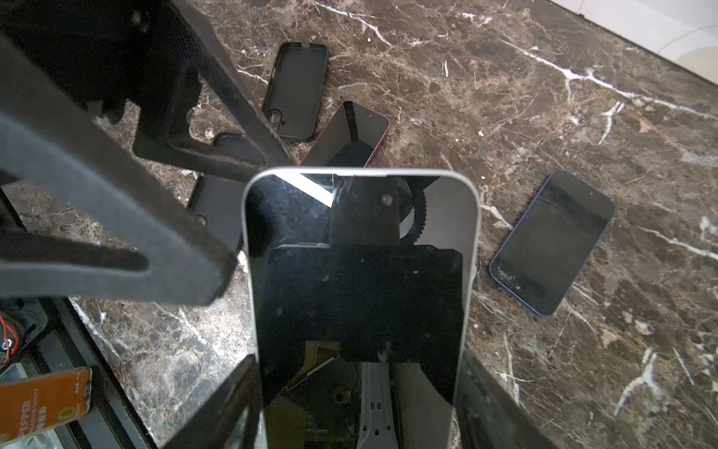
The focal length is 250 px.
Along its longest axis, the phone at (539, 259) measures 14.6 cm.
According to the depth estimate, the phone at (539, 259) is 25.9 cm from the camera.
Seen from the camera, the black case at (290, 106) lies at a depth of 33.6 cm.
